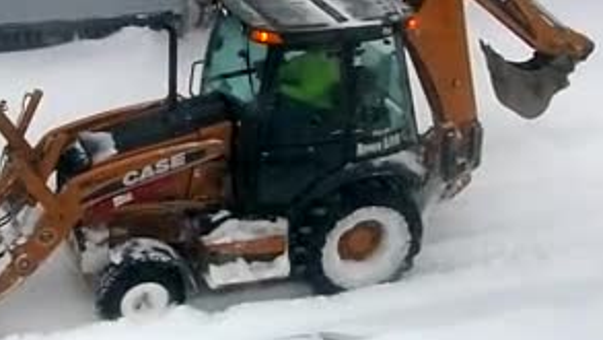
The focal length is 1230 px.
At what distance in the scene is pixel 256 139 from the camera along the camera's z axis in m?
8.65

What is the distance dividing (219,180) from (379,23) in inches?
63.3

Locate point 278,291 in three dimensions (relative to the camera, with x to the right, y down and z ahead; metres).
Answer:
(-0.17, 0.91, 9.30)

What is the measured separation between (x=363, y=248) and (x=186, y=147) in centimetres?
160

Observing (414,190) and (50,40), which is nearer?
(414,190)

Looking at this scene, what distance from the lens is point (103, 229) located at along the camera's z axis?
8.66m

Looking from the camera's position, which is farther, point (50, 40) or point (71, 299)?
point (50, 40)

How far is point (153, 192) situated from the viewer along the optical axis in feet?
28.5

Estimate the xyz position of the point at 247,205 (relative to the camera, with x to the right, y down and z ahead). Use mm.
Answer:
(-384, 251, 8848)

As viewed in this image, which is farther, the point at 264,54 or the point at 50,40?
the point at 50,40

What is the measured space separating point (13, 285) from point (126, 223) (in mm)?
953

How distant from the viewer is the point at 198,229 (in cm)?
882

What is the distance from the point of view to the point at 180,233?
351 inches

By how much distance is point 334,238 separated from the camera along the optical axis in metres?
8.98

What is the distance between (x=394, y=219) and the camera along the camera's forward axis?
9.11 metres

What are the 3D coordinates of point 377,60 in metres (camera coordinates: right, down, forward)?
(0.54, -0.78, 8.82)

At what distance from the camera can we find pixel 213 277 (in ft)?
28.7

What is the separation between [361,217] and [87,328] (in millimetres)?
2118

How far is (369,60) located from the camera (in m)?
8.78

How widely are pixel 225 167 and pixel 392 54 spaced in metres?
1.44

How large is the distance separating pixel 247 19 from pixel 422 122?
10.2 ft
